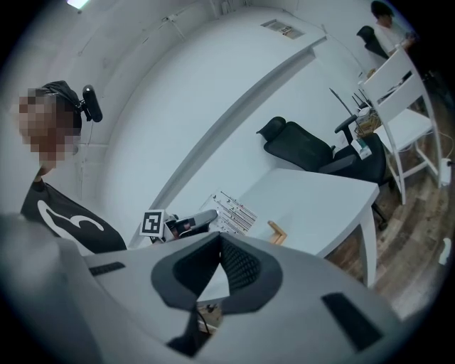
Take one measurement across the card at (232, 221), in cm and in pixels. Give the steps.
Real span ~ 14.1 cm
Edges: (204, 203), (248, 232)
Span in pixels = sqrt((248 - 204)**2 + (232 - 203)**2) = 53 px
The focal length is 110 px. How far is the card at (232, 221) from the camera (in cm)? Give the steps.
Depth = focal length * real span / span in pixels = 110 * 14.1 / 53 = 29.3 cm
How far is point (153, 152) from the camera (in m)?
1.137
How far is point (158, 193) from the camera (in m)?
1.218
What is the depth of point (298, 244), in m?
0.211
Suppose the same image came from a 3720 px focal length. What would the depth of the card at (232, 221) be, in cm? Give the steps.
Depth = focal length * real span / span in pixels = 3720 * 14.1 / 53 = 989.7 cm
